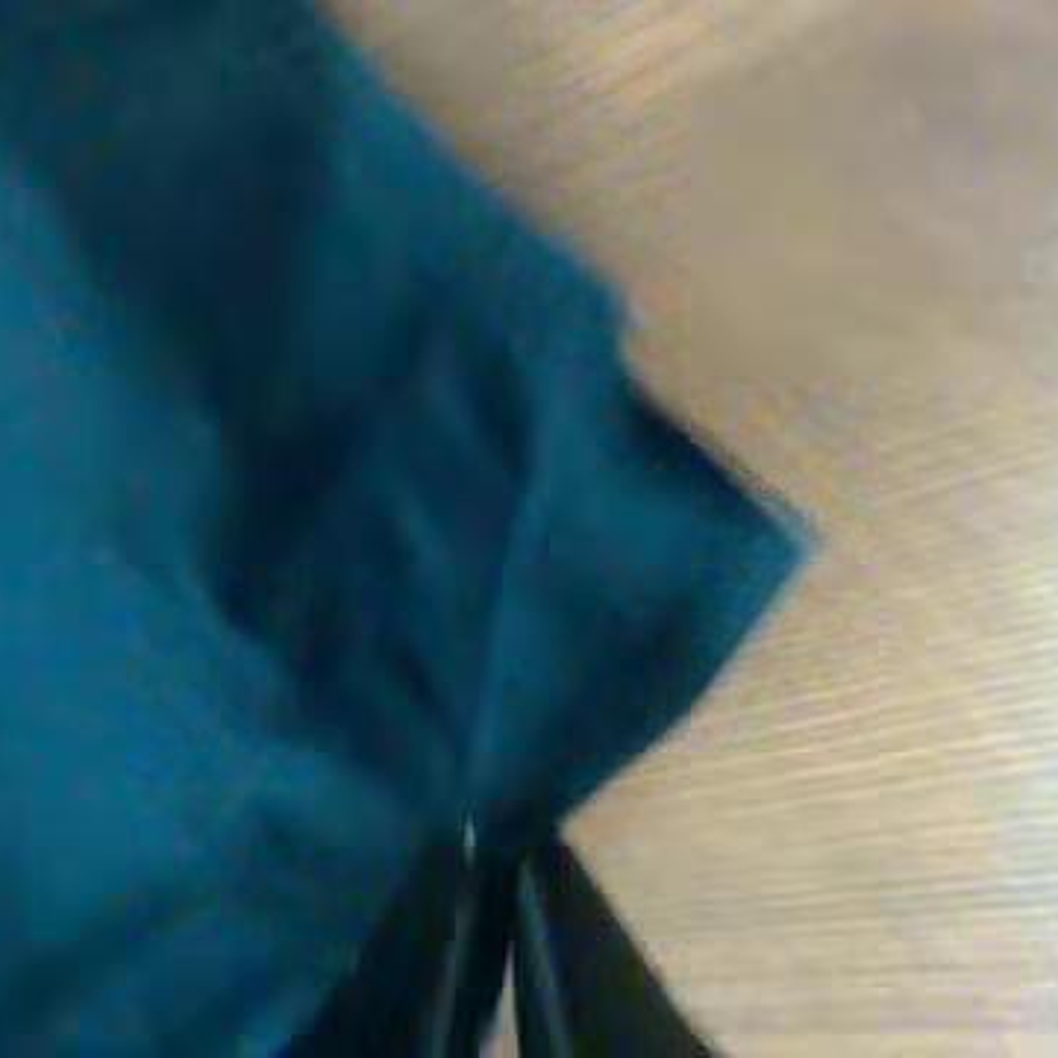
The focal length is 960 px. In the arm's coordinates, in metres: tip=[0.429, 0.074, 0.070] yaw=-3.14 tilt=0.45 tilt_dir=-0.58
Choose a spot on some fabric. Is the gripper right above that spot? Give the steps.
Fabric: at (160, 556)
Spot straight below the gripper: (661, 652)
Error right in the picture ≈ -0.098 m
Error up in the picture ≈ 0.009 m
Picture right, in the arm's axes = (cos(yaw), sin(yaw)) = (cos(-3.14), sin(-3.14)) = (-1.000, -0.002)
Picture up, in the arm's axes = (-sin(yaw), cos(yaw)) = (0.002, -1.000)
Move = error right * picture right + error up * picture up = -0.098 * (-1.000, -0.002) + 0.009 * (0.002, -1.000) = (0.098, -0.009) m
New position = tip + move = (0.429, 0.074) + (0.098, -0.009) = (0.527, 0.065) m
Length of the move = sqrt(0.098^2 + (-0.009)^2) = 0.098 m
Lined up (within 0.02 m)? 0.098 >= 0.02, so no
